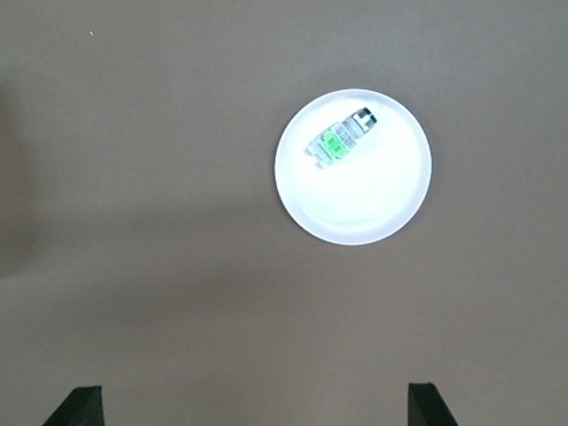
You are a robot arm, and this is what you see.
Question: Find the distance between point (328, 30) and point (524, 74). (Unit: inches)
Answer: Around 9.4 inches.

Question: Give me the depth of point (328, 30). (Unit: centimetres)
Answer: 59.7 centimetres, roughly.

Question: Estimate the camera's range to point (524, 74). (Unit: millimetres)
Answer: Roughly 601 millimetres from the viewpoint.

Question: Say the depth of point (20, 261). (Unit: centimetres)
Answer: Estimated at 65.2 centimetres.

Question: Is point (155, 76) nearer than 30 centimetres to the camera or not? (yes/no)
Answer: no

